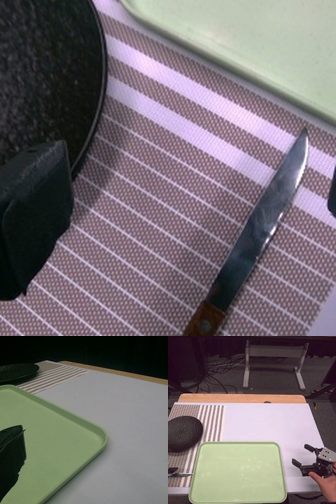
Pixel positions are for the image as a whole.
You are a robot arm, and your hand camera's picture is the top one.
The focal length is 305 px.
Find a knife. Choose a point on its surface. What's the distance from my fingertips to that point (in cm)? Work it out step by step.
Where the fingertips would meet: pixel (192, 155), depth ≈ 10.8 cm
Knife: pixel (261, 231), depth ≈ 16.0 cm
Forward = object depth − fingertip depth = 16.0 − 10.8 = 5.2 cm
Right of the fingertips ≈ 3.8 cm
Down from the fingertips ≈ 3.8 cm
Distance = √(forward² + right² + down²) = √(5.2² + 3.8² + 3.8²) = 7.5 cm
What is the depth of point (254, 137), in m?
0.174
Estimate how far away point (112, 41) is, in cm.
19.5
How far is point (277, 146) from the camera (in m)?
0.172
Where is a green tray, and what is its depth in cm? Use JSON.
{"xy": [331, 63], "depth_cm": 17.4}
